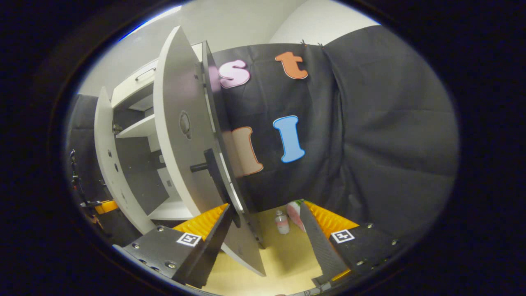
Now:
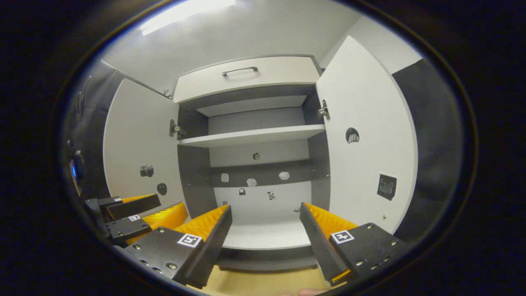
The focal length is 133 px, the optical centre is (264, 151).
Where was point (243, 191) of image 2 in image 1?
hidden
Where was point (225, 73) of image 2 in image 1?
[136, 78]
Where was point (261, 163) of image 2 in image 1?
hidden
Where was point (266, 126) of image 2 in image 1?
hidden
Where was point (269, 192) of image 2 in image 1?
hidden
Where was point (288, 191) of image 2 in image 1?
hidden
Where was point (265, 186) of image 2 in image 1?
hidden
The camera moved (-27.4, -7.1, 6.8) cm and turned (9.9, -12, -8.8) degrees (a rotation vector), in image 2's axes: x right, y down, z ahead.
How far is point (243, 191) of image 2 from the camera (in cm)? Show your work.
Same point in image 1: hidden, so can't triangulate
Depth ≈ 64.6 cm
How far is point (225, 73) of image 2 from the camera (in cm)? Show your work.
Same point in image 1: (136, 78)
Lens distortion: too large to triangulate
Depth ≈ 34.0 cm
